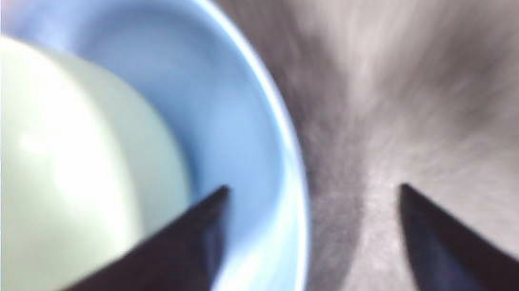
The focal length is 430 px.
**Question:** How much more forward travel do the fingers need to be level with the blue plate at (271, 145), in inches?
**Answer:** 1.7

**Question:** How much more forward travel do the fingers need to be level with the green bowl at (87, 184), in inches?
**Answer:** 1.9

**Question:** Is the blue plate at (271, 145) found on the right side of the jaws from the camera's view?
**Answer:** no

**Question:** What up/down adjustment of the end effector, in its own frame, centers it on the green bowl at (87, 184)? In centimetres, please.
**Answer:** 2.6 down

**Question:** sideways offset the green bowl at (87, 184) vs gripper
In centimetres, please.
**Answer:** 9.3 to the left

